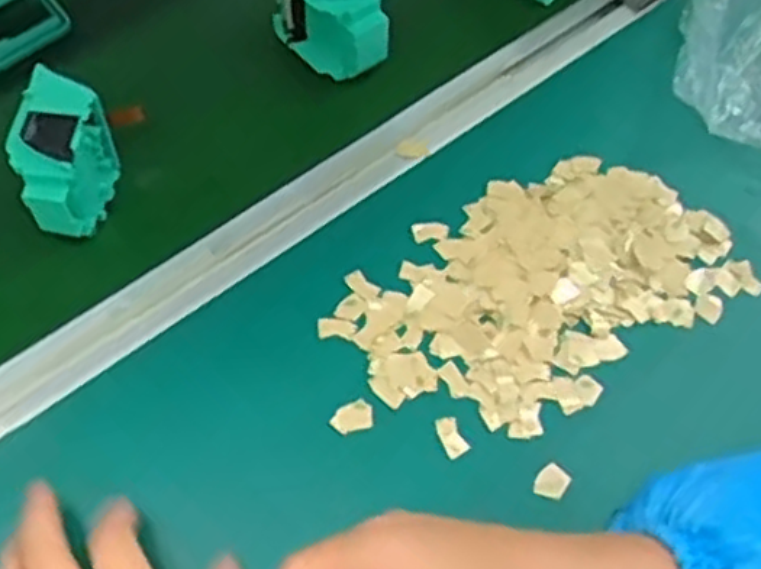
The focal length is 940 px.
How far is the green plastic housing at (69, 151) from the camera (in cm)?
53.2
